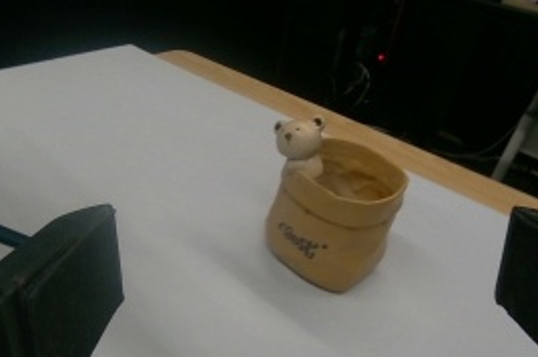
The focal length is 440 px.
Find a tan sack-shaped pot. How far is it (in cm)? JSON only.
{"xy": [334, 209], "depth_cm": 25.1}
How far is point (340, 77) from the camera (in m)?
1.888
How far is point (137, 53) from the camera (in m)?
0.607
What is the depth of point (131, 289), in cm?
27.6
